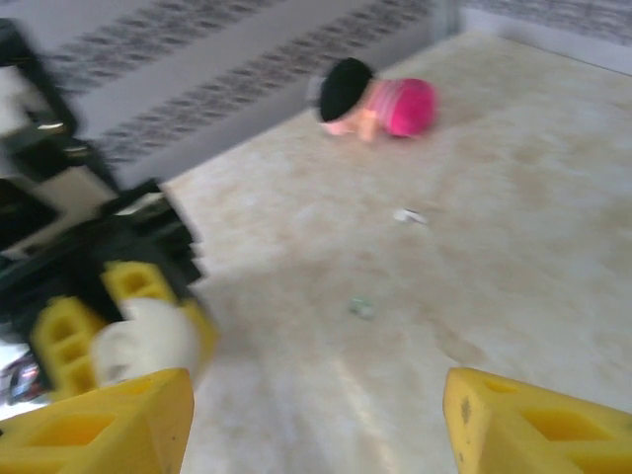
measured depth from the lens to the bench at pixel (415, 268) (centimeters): 41.5
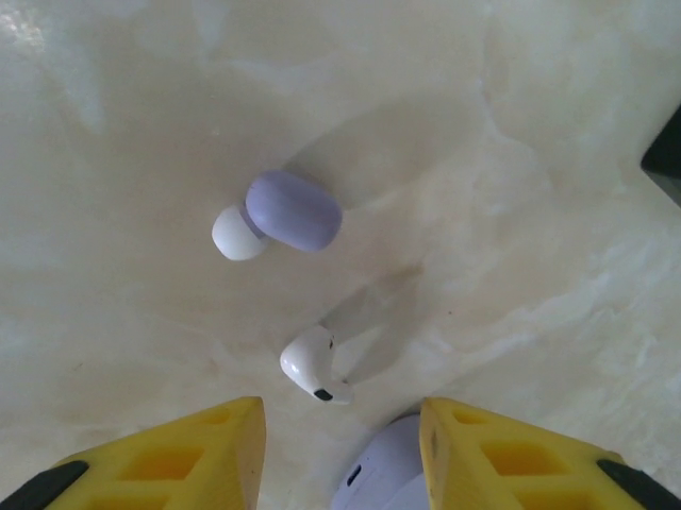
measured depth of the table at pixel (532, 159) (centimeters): 11.8
